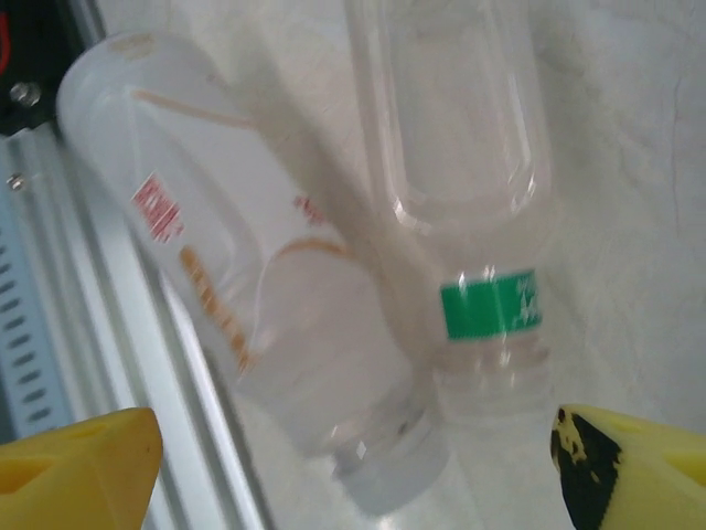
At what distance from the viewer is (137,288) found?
0.219 metres

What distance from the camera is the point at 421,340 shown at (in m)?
0.187

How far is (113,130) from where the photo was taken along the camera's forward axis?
15.6cm

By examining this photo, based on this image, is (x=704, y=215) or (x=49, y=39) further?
(x=49, y=39)

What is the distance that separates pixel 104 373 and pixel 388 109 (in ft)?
0.645

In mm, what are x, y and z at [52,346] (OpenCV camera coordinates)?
(-163, 44, 238)

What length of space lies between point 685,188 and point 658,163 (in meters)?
0.013

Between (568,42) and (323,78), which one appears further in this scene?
(323,78)

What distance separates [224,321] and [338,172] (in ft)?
0.304

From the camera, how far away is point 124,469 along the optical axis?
80mm

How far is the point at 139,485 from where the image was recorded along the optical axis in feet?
0.281

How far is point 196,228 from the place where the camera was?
14.7cm

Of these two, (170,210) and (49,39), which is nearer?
(170,210)

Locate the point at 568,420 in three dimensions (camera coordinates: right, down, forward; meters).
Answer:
(0.044, 0.031, 0.086)

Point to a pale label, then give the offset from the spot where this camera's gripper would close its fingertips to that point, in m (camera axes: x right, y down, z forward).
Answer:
(237, 298), offset (-0.037, -0.025, 0.047)

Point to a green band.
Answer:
[491,306]

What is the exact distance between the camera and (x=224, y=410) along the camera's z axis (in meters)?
0.210

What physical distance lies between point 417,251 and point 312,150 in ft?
0.226

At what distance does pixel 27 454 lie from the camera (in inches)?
2.79
